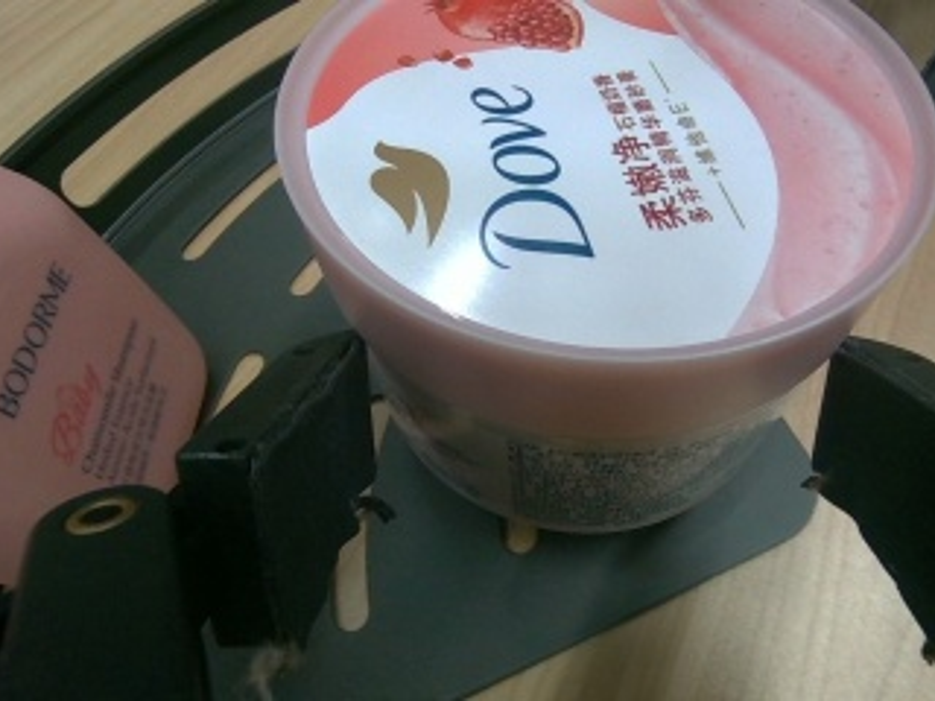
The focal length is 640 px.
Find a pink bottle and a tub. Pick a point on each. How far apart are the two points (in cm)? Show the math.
Pink bottle: pixel (36, 395), depth ≈ 10.8 cm
Tub: pixel (606, 220), depth ≈ 7.1 cm
Difference in the image plane ≈ 9.7 cm
Depth difference = 10.8 - 7.1 = 3.7 cm
Straight-line distance = sqrt(difference in the image plane^2 + depth difference^2) = sqrt(9.7^2 + 3.7^2) = 10.4 cm
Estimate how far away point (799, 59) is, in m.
0.083
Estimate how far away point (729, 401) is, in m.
0.075
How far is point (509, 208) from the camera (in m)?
0.072
